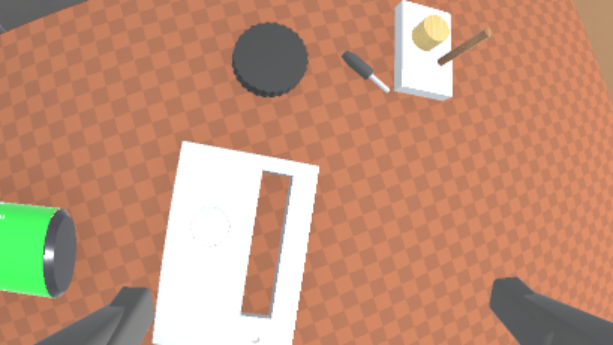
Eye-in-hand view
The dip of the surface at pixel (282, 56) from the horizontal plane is 0 deg.
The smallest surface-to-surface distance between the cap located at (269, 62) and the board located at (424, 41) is 6.9 cm.
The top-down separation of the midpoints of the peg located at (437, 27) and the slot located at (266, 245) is 19.1 cm.
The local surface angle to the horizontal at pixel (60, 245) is 89 deg.
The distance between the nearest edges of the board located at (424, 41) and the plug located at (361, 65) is 0.6 cm.
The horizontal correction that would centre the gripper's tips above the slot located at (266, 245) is 1.0 cm.
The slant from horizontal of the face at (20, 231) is 27 deg.
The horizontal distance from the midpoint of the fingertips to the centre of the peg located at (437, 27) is 20.1 cm.
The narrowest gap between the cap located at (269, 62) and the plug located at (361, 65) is 2.7 cm.
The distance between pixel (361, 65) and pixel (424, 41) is 5.0 cm.
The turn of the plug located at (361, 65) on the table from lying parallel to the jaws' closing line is 38 deg.
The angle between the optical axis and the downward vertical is 15 deg.
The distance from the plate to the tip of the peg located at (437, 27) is 2.0 cm.
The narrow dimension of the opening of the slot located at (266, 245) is 2.0 cm.
